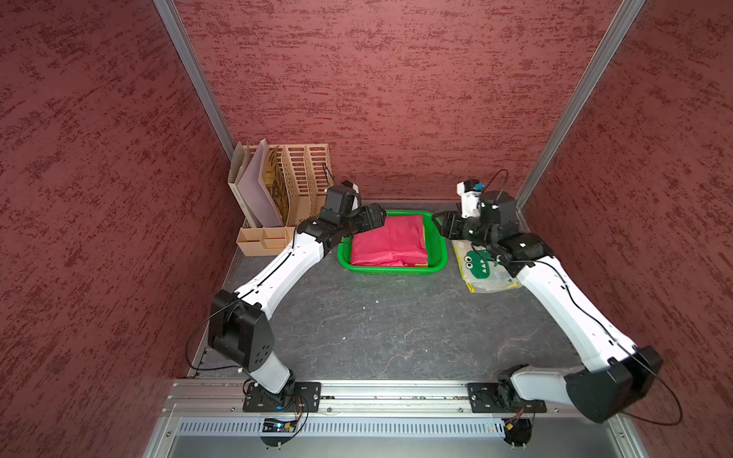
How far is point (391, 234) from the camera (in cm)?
99.9
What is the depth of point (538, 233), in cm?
114.6
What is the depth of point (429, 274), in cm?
98.1
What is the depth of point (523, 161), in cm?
110.7
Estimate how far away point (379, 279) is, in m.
0.987
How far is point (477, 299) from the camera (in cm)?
94.5
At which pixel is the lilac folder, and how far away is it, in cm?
(263, 212), 97.6 cm
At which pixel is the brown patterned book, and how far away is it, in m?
(275, 180), 1.032 m
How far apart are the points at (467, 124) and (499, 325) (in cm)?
69.1
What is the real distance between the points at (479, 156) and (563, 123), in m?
0.285
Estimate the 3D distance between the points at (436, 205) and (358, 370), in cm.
73.5
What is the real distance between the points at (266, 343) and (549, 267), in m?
0.509
